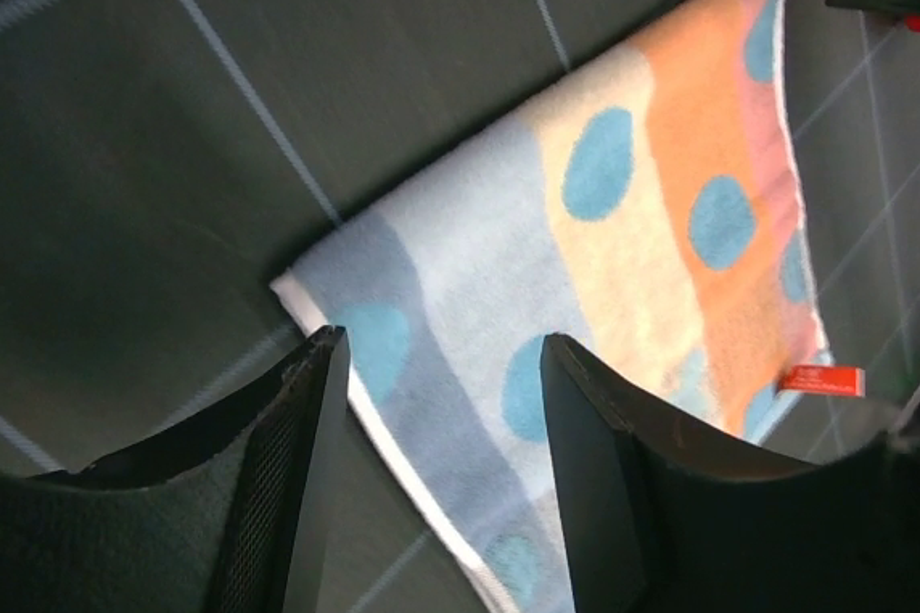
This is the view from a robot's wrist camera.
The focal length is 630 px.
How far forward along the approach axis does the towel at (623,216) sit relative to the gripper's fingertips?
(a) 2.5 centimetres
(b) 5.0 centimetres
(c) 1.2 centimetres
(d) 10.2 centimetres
d
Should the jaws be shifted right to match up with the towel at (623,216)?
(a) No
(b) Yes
b
